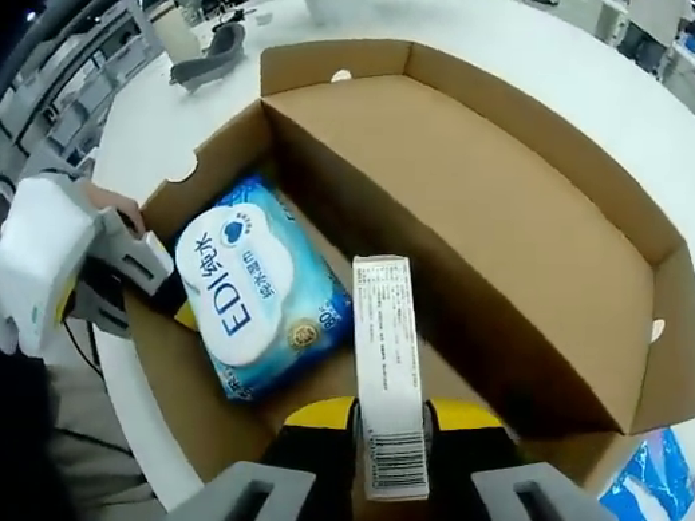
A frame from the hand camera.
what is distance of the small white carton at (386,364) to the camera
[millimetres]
113 mm
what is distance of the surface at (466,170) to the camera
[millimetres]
137 mm
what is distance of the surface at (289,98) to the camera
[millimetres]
174 mm
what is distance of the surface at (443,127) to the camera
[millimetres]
167 mm
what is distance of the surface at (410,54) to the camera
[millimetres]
217 mm
